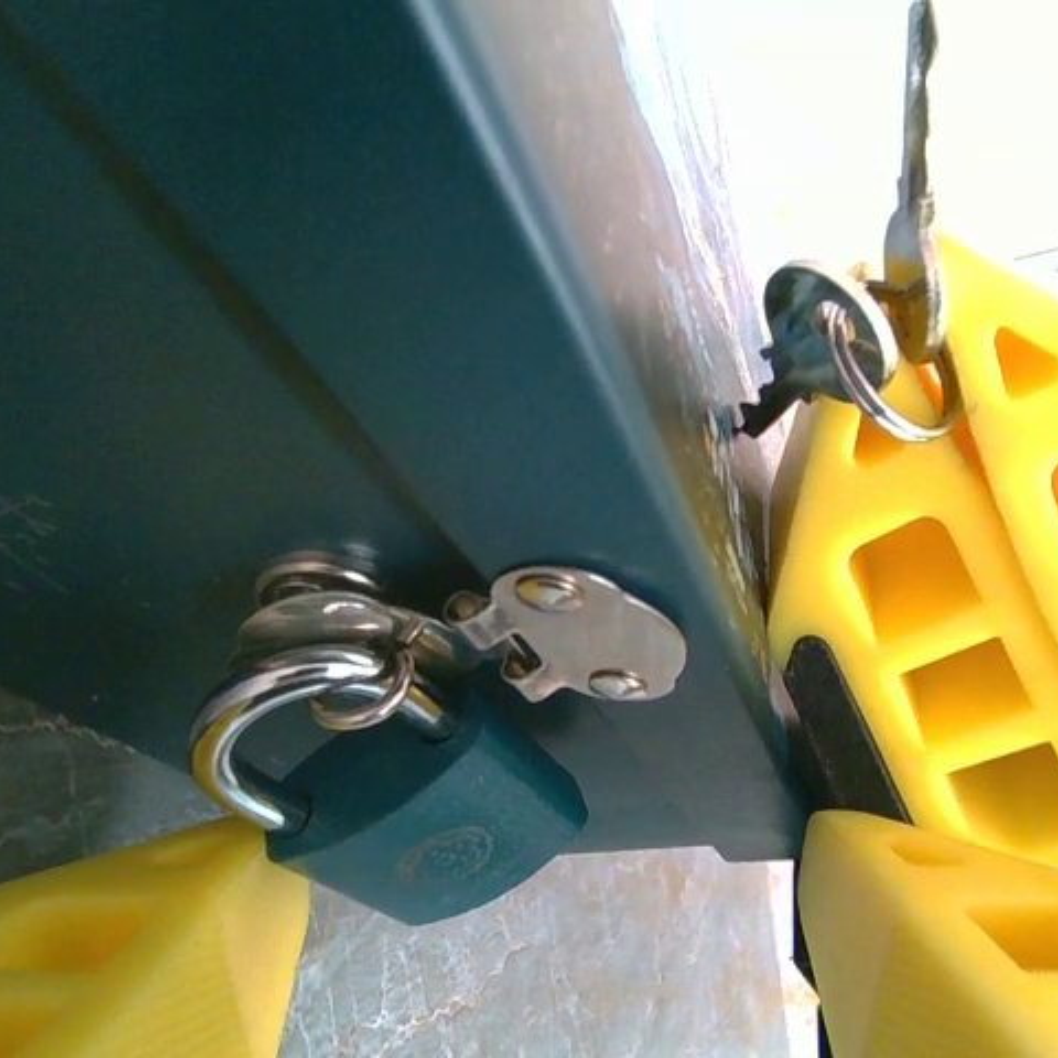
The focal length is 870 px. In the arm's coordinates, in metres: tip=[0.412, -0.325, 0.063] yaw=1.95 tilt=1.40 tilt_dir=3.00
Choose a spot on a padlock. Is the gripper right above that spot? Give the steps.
Padlock: pixel (426, 807)
Spot straight below the gripper: (555, 851)
Gap right in the picture ≈ -0.022 m
Gap up in the picture ≈ 0.000 m
Picture right, in the arm's axes = (cos(yaw), sin(yaw)) = (cos(1.95), sin(1.95)) = (-0.370, 0.929)
Picture up, in the arm's axes = (-sin(yaw), cos(yaw)) = (-0.929, -0.370)
Move = gap right * picture right + gap up * picture up = -0.022 * (-0.370, 0.929) + 0.000 * (-0.929, -0.370) = (0.008, -0.020) m
Goal = tip + move = (0.412, -0.325) + (0.008, -0.020) = (0.420, -0.345) m
Length of the move = sqrt(0.008^2 + (-0.020)^2) = 0.022 m
Lined up (within 0.02 m)? 0.022 >= 0.02, so no
